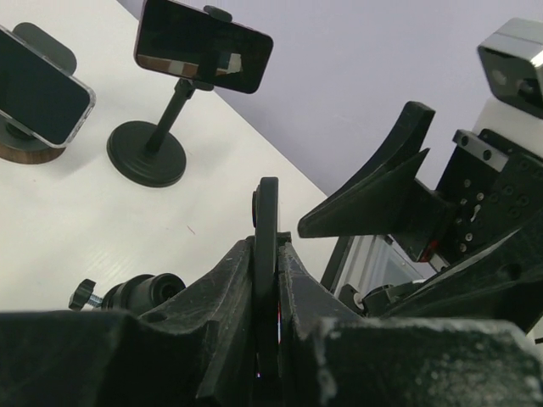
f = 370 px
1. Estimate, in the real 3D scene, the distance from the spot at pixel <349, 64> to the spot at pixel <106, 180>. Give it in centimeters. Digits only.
45.1
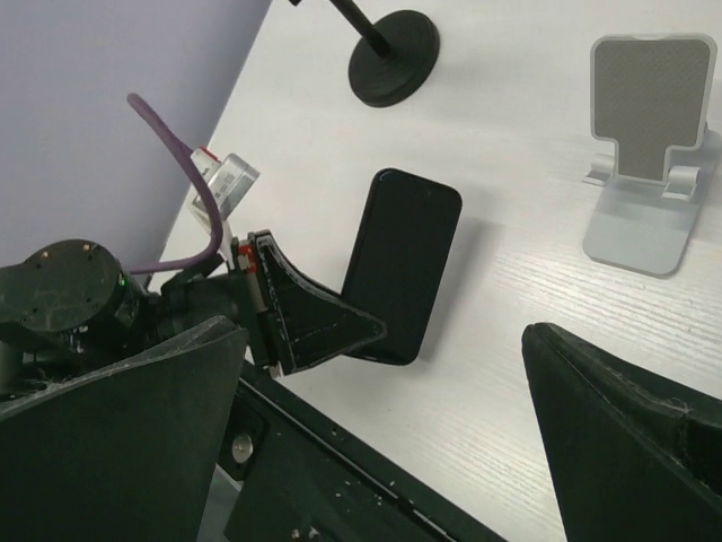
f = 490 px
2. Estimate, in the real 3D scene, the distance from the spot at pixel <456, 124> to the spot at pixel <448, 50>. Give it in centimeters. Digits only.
9.2
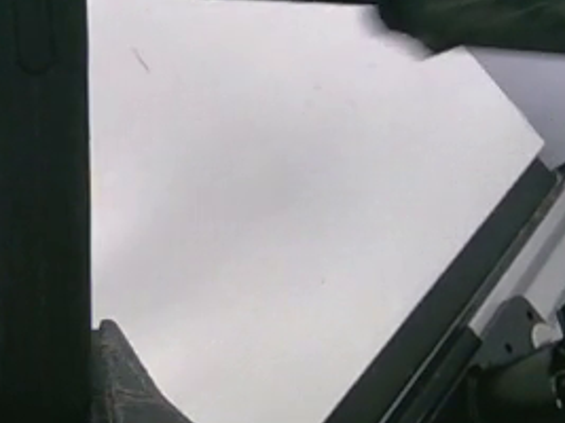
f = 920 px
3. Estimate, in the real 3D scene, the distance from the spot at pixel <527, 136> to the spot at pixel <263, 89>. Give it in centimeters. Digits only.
26.2
